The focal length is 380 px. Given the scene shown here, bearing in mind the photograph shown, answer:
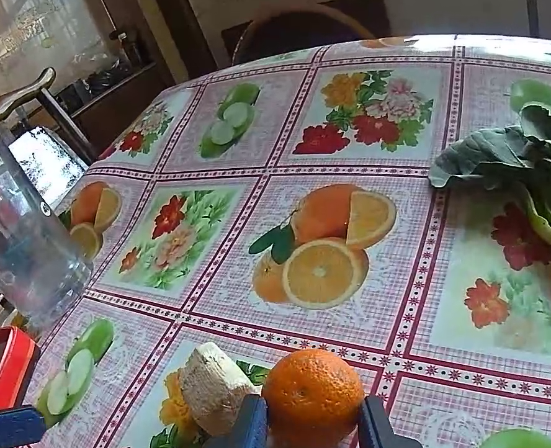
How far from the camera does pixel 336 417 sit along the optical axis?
0.351ft

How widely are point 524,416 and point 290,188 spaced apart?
0.193 m

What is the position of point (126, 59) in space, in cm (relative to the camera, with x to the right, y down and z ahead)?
(-58.7, -67.3, 133.8)

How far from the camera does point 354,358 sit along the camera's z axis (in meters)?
0.148

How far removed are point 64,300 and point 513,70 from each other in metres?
0.390

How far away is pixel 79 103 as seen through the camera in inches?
47.09

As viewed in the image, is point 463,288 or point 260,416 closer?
point 260,416

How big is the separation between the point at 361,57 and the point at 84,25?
1.526 m

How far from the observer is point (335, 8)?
4.496 ft

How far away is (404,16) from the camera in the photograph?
1.241m

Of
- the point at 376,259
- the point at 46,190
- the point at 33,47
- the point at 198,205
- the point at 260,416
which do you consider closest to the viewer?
the point at 260,416

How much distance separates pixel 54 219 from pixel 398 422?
27.8 cm

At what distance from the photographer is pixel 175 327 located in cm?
20.5

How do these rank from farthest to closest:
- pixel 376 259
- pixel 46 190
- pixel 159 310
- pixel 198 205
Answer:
pixel 46 190
pixel 198 205
pixel 159 310
pixel 376 259

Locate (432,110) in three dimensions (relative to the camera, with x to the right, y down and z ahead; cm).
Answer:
(10.6, -8.4, 24.5)

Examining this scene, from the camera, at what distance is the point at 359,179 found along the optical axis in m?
0.232

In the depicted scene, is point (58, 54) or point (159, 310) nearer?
point (159, 310)

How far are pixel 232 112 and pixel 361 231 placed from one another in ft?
0.631

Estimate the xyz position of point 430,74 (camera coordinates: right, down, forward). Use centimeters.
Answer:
(11.4, -12.2, 26.4)

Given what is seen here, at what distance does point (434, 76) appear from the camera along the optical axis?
0.261 metres

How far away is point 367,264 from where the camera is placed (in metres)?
0.186

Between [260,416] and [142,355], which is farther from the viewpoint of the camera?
[142,355]

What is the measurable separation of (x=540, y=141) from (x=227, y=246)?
0.627 ft
